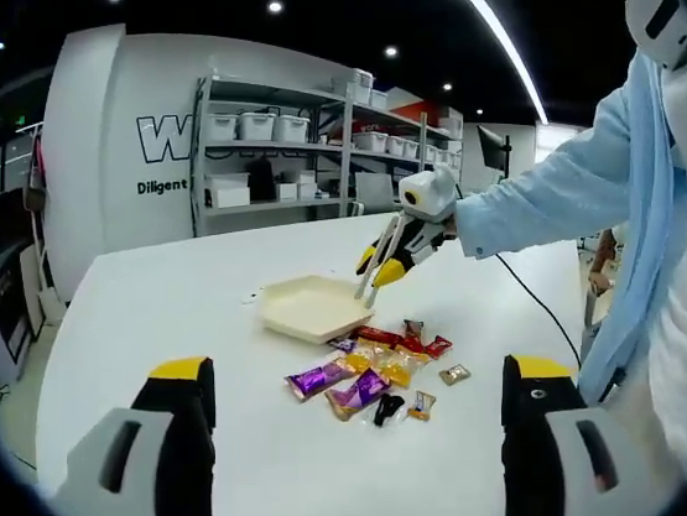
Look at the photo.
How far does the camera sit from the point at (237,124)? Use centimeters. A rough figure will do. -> 198cm.
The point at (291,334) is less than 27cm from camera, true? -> No.
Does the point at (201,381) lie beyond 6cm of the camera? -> Yes.
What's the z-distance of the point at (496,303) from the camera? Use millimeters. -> 522mm.
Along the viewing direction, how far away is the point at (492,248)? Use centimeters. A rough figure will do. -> 37cm.
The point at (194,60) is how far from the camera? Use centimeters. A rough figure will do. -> 180cm.
